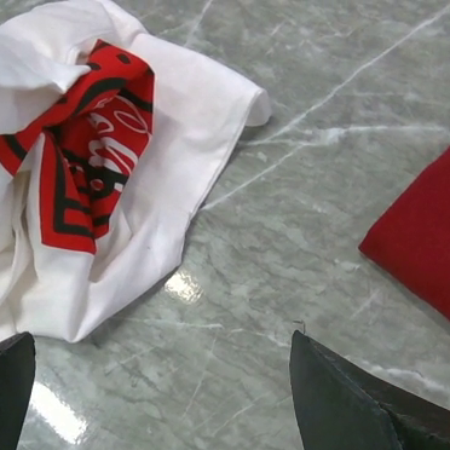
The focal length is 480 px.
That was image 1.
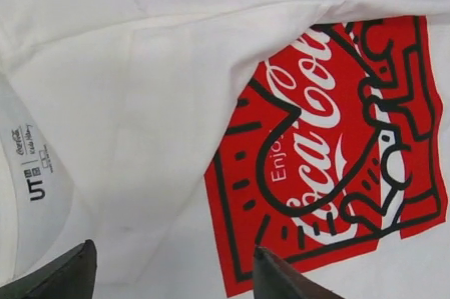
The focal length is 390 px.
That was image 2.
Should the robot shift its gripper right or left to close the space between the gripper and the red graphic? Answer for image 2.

right

